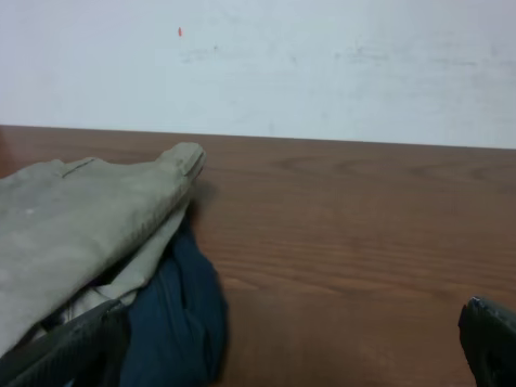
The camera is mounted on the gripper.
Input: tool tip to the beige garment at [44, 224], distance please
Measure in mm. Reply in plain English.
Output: Looks like 245 millimeters.
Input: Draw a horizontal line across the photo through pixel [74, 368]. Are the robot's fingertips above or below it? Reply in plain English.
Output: The robot's fingertips appear above pixel [74, 368] in the photo.
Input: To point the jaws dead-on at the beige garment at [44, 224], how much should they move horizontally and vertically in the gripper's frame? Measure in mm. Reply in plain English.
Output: You'd move 184 millimeters to the left and 62 millimeters down.
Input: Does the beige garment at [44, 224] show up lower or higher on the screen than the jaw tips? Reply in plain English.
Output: The beige garment at [44, 224] is higher in the image.
